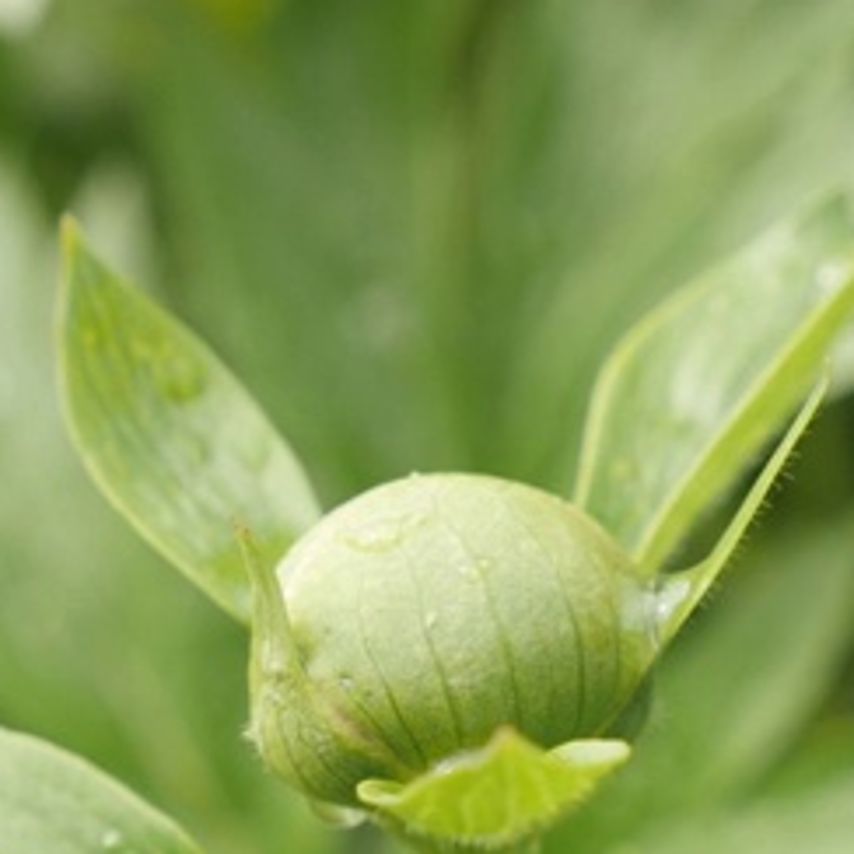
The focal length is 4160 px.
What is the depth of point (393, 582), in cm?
32.4
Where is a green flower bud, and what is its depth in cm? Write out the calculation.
Pixel: (446, 635)
Edge pixels: (253, 687), (652, 579)
Apparent span = √((652 - 253)² + (687 - 579)²) = 413 px
Actual span ≈ 3.2 cm
Depth = focal length × actual span / apparent span = 4160 × 3.2 / 413 = 32.2 cm
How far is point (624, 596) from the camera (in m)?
0.332
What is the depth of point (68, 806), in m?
0.350
